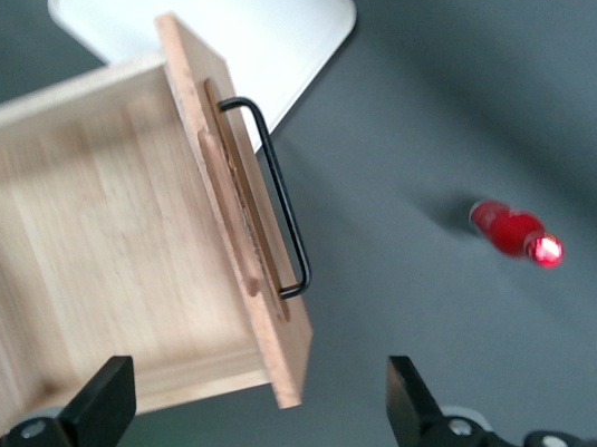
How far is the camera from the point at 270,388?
2.164 feet

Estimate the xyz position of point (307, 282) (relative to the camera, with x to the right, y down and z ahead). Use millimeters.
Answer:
(7, 48, 354)

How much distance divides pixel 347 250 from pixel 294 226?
272mm

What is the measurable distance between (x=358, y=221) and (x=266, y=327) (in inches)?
12.13

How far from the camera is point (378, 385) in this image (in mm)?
635

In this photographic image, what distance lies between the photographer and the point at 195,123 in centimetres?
30.7

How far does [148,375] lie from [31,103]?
0.28 m

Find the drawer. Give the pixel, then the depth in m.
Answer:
[88, 250], 0.434 m

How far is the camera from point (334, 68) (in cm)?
57.3

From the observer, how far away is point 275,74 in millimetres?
581

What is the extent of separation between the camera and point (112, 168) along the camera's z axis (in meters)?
0.42

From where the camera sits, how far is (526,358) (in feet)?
1.97

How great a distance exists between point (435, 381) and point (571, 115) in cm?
40.0

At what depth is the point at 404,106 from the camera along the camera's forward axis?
22.41 inches

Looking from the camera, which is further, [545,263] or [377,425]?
[377,425]

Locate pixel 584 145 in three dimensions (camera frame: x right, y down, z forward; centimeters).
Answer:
(36.1, -9.9, 55.0)

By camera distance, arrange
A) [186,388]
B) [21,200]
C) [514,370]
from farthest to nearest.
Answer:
[514,370], [21,200], [186,388]

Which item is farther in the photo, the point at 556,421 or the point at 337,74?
the point at 556,421
